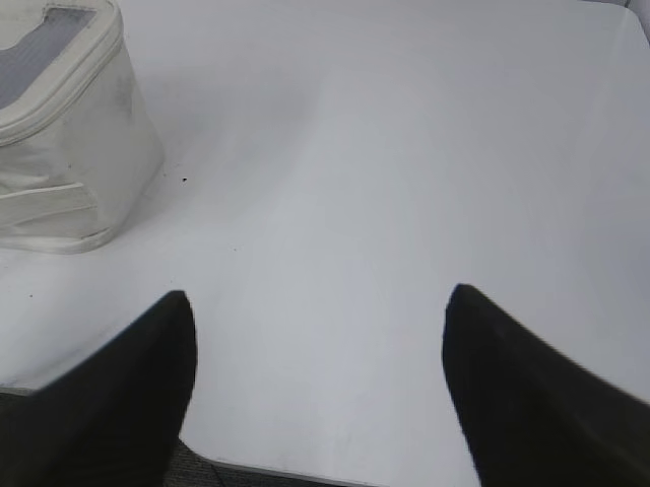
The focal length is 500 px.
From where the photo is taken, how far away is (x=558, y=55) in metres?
0.55

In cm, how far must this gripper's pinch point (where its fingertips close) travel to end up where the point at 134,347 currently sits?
4.5

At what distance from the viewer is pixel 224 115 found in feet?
1.63

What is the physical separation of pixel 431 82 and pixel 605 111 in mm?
173

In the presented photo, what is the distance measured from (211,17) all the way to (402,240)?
373 millimetres

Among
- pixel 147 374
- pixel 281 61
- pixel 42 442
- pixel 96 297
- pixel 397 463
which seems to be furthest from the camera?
pixel 281 61

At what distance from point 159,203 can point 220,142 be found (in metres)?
0.09

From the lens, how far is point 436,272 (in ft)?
1.29

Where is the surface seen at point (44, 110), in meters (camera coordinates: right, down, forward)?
(-0.162, -0.066, 0.288)

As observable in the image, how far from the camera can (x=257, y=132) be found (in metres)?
0.48

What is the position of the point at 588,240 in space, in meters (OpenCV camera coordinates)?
(0.213, 0.013, 0.411)

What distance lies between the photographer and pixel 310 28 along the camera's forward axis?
57.9 cm

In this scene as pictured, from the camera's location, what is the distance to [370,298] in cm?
38.1

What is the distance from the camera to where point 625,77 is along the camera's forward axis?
0.53 meters

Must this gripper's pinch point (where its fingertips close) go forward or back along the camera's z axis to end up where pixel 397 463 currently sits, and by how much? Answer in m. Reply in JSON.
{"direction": "forward", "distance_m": 0.194}

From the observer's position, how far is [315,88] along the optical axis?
0.52 meters

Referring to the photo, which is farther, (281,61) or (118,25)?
(281,61)

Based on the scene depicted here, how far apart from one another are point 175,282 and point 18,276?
0.12 meters

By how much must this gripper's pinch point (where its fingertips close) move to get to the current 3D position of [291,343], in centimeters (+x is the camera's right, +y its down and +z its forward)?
(-2.4, 6.1, 24.0)

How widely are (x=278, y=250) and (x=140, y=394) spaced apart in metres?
0.32

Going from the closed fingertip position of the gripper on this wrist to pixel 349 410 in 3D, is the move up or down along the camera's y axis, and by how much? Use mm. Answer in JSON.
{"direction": "down", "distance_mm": 99}

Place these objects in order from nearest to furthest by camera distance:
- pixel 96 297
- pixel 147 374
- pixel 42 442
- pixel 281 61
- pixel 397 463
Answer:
pixel 42 442 → pixel 147 374 → pixel 397 463 → pixel 96 297 → pixel 281 61

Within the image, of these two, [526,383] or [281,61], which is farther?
[281,61]

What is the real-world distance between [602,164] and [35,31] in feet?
1.53

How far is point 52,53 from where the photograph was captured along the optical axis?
314 mm

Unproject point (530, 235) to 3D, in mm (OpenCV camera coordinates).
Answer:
(168, 9, 414)

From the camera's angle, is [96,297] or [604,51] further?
[604,51]
